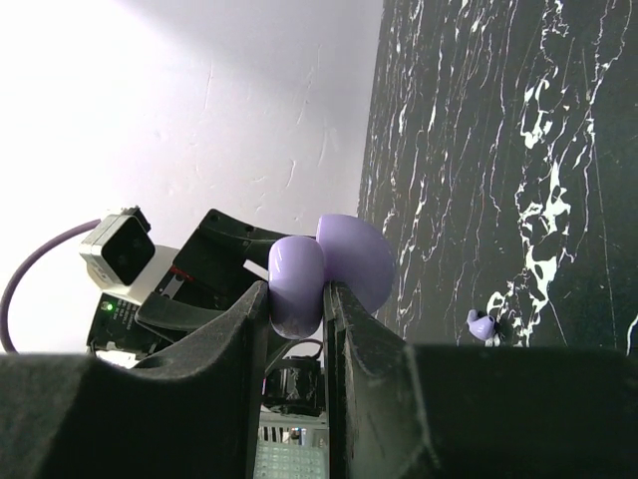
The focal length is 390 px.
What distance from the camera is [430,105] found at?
42.2 cm

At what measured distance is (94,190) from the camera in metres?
0.802

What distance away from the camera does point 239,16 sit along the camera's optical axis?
0.748 meters

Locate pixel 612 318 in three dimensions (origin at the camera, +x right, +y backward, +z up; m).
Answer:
(0.125, -0.165, -0.032)

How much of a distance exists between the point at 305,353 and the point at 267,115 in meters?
0.472

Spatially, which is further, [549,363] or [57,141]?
[57,141]

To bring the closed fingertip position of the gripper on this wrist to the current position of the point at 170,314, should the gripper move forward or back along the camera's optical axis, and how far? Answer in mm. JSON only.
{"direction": "forward", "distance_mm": 116}

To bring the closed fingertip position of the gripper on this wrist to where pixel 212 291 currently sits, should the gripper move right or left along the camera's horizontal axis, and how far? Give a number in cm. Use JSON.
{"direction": "left", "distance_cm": 7.8}

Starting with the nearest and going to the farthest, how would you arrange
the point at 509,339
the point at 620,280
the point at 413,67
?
the point at 620,280, the point at 509,339, the point at 413,67

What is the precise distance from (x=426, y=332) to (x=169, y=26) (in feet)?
2.410

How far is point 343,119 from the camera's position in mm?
800

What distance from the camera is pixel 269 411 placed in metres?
0.561

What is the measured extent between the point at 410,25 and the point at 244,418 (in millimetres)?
576

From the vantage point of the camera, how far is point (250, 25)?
752 mm

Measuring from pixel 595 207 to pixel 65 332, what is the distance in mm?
1002

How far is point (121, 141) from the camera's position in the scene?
78.5 cm

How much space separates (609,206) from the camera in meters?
0.172

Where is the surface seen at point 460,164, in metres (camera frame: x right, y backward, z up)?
(0.119, -0.332, 0.067)

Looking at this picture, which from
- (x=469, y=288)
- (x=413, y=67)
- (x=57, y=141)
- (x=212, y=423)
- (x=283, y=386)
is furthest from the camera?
(x=57, y=141)

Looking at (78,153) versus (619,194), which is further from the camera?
(78,153)

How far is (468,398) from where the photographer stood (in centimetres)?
3.2

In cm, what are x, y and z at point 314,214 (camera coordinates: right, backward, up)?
(-1.1, -84.0, 6.2)

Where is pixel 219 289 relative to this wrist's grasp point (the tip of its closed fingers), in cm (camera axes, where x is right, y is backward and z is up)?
(-7.2, -16.5, -2.1)

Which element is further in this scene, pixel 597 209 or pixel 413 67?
pixel 413 67

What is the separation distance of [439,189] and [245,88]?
0.543 meters

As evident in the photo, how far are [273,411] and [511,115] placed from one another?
0.485 metres

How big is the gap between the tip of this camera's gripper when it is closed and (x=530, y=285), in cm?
14.8
